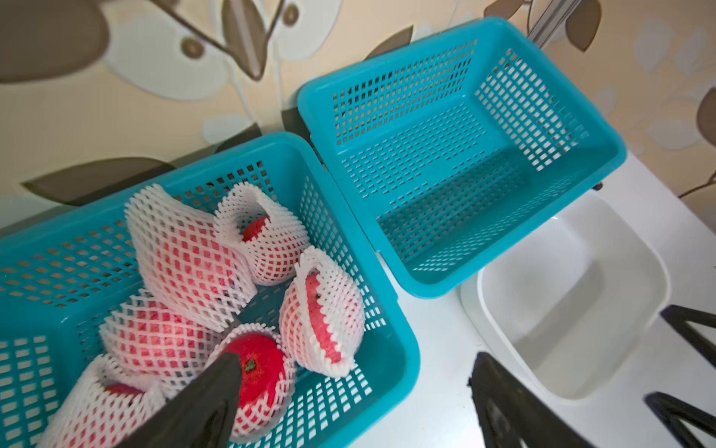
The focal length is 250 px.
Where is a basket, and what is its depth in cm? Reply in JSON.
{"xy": [461, 142], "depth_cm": 42.1}
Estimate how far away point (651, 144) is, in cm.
48.0
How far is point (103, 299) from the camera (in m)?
0.28
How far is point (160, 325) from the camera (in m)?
0.22
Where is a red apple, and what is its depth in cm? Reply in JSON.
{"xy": [317, 316], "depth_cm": 19.4}
